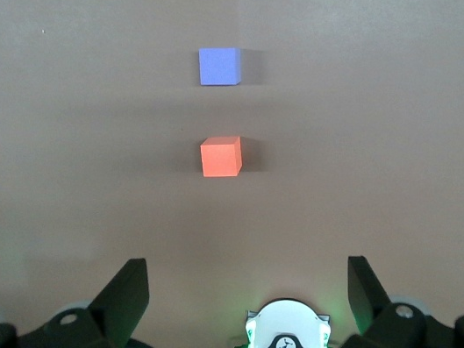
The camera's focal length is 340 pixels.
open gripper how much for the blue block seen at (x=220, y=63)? 0.066 metres
